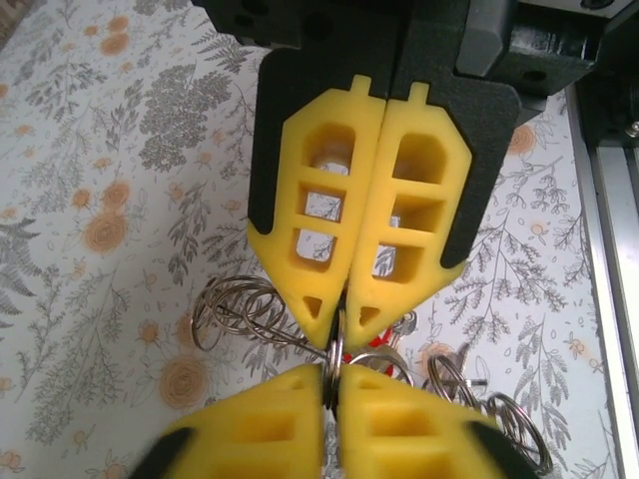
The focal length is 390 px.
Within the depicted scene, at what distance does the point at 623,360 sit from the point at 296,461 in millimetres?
312

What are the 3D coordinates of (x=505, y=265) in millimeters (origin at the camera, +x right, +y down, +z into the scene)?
(147, 21, 312)

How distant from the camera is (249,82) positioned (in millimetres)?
439

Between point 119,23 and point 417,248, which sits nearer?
point 417,248

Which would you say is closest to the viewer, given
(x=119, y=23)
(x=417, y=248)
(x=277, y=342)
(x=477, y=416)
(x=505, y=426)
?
(x=477, y=416)

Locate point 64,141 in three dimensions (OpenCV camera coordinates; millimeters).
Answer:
(-295, -113, 439)

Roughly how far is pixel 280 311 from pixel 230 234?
9.4 centimetres

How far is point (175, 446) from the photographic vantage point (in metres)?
0.058

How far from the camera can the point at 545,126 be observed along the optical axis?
0.362 m

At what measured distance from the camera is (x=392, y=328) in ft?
0.992

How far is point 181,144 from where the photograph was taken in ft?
1.356

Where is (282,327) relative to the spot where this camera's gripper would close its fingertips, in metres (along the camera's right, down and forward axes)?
(-0.035, 0.036, 0.218)

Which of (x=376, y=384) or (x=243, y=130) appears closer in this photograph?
(x=376, y=384)

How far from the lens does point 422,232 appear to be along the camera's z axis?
0.086m

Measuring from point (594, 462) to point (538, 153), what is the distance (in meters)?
0.246

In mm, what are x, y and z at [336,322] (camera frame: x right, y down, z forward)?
(3, 21, 97)

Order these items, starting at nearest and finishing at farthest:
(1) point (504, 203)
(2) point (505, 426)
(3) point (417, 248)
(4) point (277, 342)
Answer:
(3) point (417, 248)
(2) point (505, 426)
(4) point (277, 342)
(1) point (504, 203)

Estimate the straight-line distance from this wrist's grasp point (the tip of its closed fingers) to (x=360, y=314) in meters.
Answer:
0.018

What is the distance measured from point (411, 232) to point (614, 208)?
1.067 ft

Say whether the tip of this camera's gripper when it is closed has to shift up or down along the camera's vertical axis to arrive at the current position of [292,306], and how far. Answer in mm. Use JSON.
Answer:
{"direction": "up", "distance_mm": 18}

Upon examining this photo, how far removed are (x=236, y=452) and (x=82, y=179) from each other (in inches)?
17.33

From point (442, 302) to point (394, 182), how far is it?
24.5 cm

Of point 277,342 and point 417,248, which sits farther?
point 277,342

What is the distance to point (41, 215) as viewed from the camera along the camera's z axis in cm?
39.8

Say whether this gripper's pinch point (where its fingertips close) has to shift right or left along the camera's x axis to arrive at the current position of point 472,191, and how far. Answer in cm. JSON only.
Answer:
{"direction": "right", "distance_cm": 3.0}

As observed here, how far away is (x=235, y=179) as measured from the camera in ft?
1.261

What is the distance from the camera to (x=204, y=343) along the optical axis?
1.044ft
